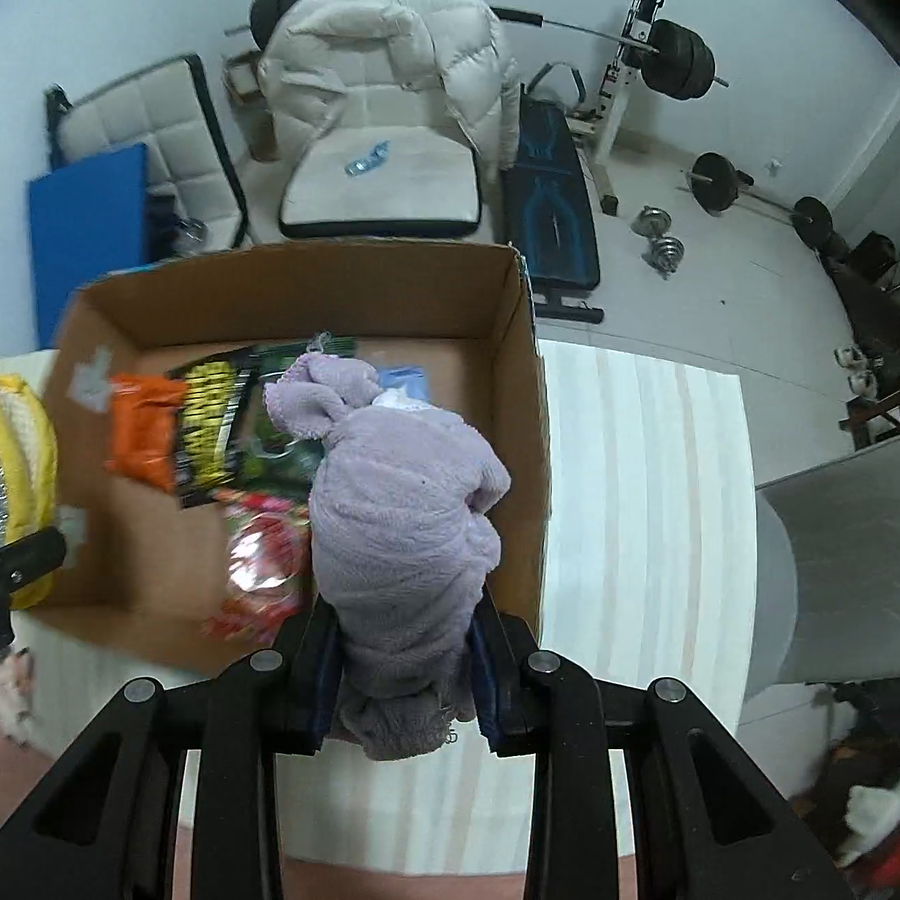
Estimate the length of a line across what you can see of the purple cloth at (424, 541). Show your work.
Actual span ≈ 4.5 cm
Endpoints: (312, 565), (492, 527)
Span in the image = √((492 - 312)² + (565 - 527)²) = 184 px
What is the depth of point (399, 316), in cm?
27.9
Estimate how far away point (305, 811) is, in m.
0.235
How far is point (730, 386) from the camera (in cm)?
30.6
